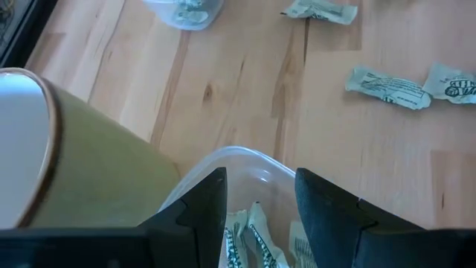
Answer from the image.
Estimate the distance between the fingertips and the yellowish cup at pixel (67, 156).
8 centimeters
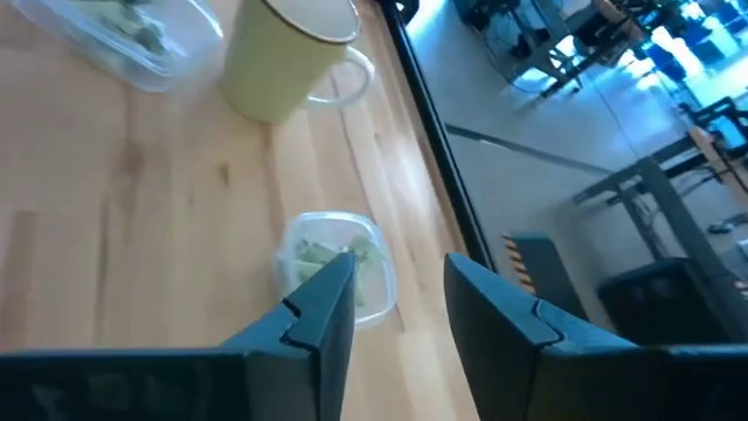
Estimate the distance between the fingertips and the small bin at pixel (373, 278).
18 centimeters
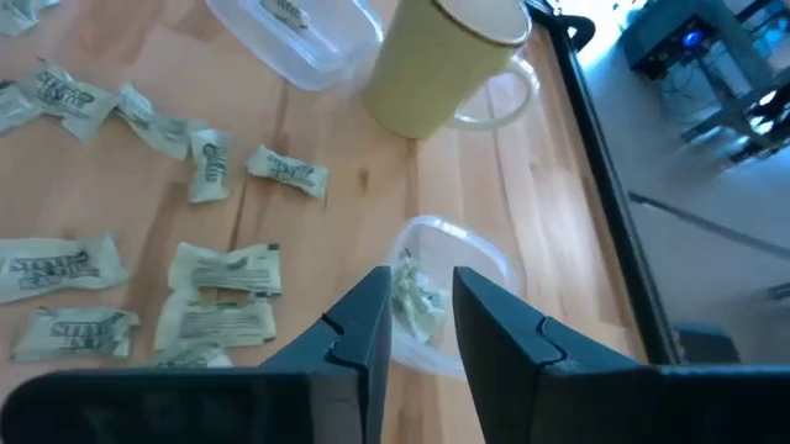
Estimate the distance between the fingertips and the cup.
22 centimeters
